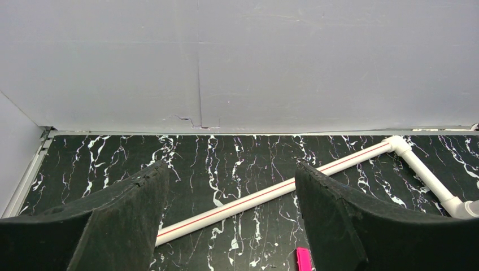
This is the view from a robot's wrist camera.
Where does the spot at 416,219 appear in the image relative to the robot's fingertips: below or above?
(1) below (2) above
(1) below

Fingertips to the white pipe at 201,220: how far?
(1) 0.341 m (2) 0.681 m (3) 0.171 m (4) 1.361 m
(1) 0.341 m

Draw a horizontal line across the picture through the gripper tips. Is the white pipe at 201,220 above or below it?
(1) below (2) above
(1) below

